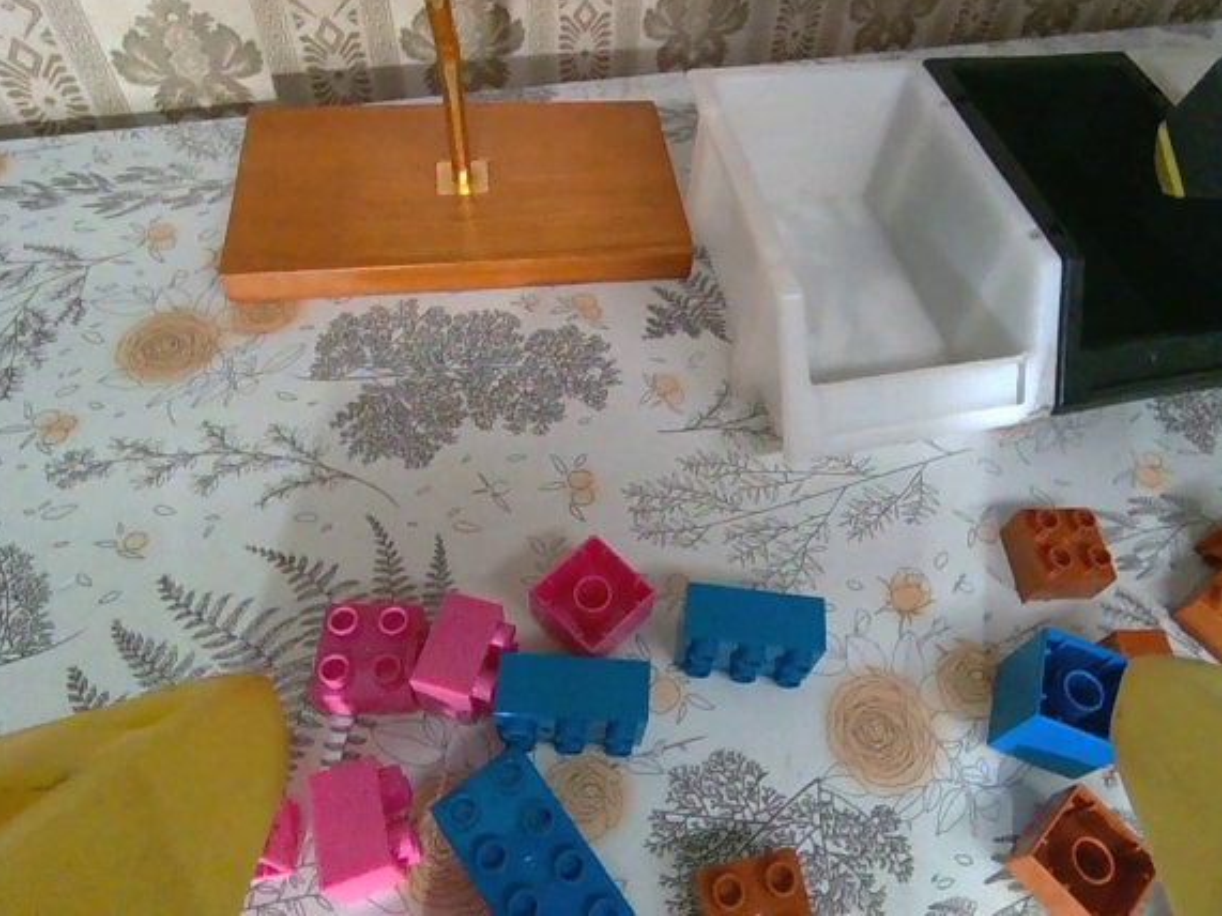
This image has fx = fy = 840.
In this gripper camera view, is the blue brick at [754, 630] narrow enough to fit between fingers that open to 3 in? Return JSON. Answer: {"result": true}
Given the location of the blue brick at [754, 630], what camera-frame translation (left/right, up/down, forward/back) would bring the magenta brick at [591, 598] to it? I need it in inches. Positive means right and down and forward. Return JSON. Answer: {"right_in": 2.2, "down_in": 0.3, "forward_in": -0.7}
Look at the orange brick at [1060, 555]: is the blue brick at [754, 630] to its left or its right in the photo? Return JSON. Answer: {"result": "left"}
